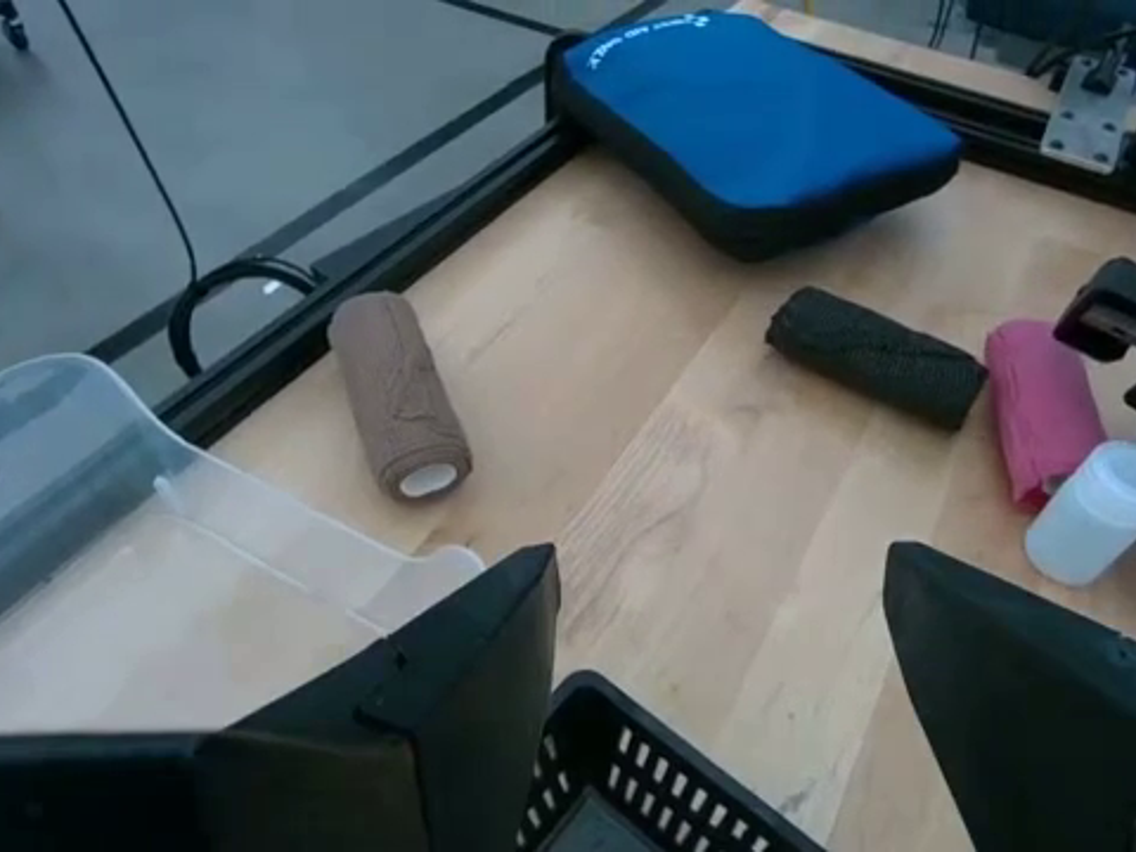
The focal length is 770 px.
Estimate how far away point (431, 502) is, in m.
0.328
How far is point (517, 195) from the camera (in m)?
0.479
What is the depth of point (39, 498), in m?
0.277
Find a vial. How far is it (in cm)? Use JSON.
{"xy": [1113, 495], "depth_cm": 28.6}
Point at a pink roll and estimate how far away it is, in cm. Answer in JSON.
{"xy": [1051, 429], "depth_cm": 34.0}
